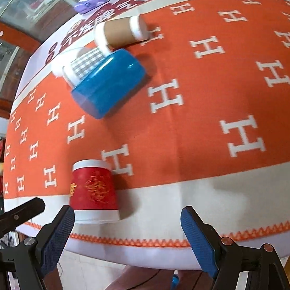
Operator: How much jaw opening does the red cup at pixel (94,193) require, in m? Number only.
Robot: 0.060
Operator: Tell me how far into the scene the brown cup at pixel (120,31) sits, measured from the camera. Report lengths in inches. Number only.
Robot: 8.3
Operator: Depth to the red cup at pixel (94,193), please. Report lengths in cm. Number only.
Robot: 19.0
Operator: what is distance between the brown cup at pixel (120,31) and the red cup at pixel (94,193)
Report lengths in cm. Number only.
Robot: 27.6
